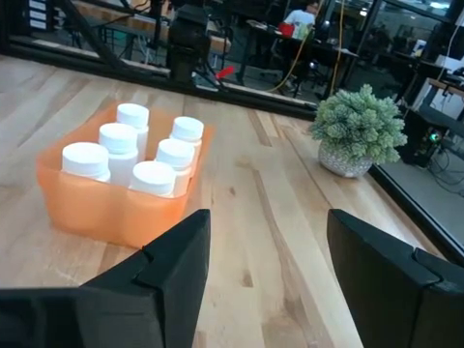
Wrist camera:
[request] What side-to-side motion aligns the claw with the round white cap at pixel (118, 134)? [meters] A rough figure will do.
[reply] 0.14 m to the left
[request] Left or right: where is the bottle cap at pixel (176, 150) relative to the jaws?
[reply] left
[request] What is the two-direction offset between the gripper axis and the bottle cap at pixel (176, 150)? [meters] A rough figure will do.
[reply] 0.08 m to the left / 0.03 m down
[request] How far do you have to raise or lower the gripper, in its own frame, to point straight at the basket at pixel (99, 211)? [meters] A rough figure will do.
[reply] 0.06 m down
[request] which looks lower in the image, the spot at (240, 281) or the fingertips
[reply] the spot at (240, 281)
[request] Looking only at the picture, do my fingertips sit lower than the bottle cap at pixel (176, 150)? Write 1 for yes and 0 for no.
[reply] 1
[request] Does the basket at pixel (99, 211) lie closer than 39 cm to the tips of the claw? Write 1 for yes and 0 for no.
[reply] 1
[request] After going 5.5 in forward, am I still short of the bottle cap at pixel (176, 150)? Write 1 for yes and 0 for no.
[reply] 1
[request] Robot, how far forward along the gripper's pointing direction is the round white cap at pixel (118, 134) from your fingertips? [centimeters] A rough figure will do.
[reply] 21 cm
